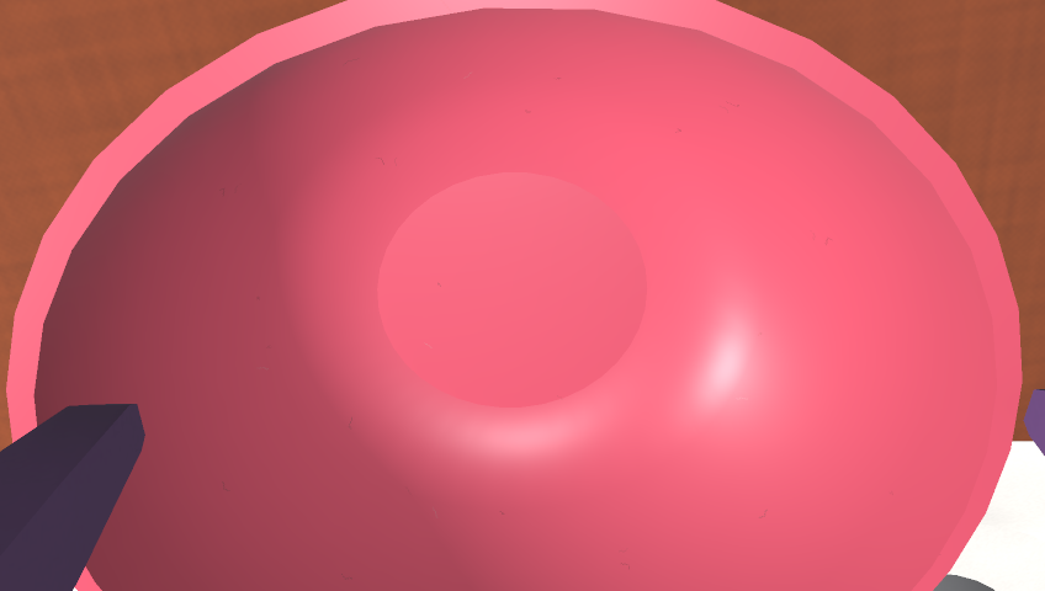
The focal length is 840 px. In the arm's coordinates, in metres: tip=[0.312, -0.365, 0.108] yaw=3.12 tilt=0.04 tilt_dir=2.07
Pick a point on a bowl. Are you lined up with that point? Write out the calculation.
Bowl: pixel (529, 313)
Going straight down, the gripper lands at: (557, 236)
Gap right in the picture ≈ -0.005 m
Gap up in the picture ≈ -0.015 m
Picture right, in the arm's axes = (cos(yaw), sin(yaw)) = (cos(3.12), sin(3.12)) = (-1.000, 0.022)
Picture up, in the arm's axes = (-sin(yaw), cos(yaw)) = (-0.022, -1.000)
Move = gap right · picture right + gap up · picture up = -0.005 · (-1.000, 0.022) + (-0.015) · (-0.022, -1.000) = (0.005, 0.015) m
Target = tip + move = (0.312, -0.365) + (0.005, 0.015) = (0.317, -0.350) m
Distance to move = √(0.005² + 0.015²) = 0.016 m
Lined up (within 0.02 m)? 0.016 < 0.02, so yes
